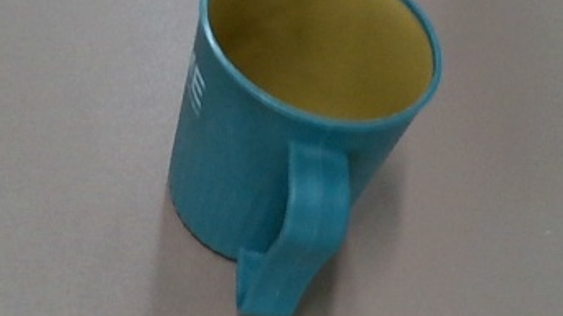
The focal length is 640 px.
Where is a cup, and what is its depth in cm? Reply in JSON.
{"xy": [316, 63], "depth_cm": 25.2}
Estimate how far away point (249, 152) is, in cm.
19.2
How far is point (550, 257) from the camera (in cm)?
28.6
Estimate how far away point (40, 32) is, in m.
0.297
